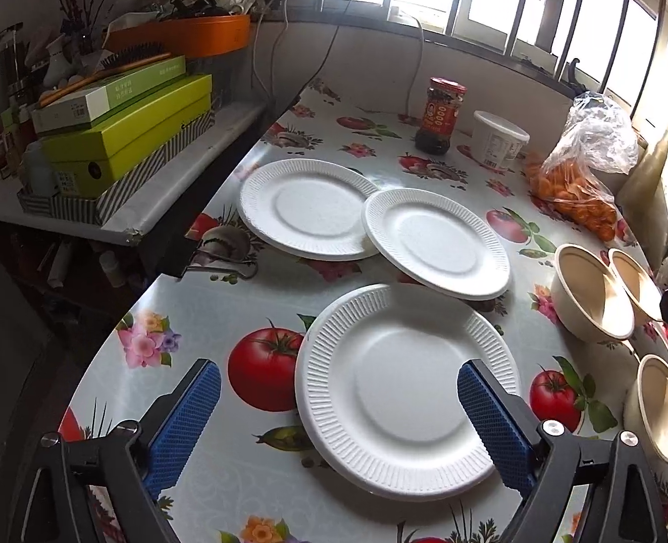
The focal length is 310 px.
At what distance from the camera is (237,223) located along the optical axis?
31.6cm

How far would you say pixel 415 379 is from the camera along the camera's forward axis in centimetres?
21.8

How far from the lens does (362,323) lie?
9.54 inches

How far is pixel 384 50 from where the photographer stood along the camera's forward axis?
527 mm

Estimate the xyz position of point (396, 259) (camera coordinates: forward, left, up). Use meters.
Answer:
(0.267, -0.054, 0.010)

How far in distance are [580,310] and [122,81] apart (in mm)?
588

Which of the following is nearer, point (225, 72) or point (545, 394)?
point (545, 394)

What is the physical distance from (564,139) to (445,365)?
1.588 ft

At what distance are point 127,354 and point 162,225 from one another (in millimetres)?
224

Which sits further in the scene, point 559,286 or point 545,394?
point 559,286

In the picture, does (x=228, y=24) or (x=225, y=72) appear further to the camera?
(x=225, y=72)

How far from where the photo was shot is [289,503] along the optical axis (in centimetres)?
15.0

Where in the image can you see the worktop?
(217,504)

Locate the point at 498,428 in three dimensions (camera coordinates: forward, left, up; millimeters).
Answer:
(74, -48, -46)

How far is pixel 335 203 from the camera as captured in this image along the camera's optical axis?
34.9 cm

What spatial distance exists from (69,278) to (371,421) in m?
0.749

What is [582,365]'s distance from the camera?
23.5 cm

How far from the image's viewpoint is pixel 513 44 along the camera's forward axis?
45.7 centimetres
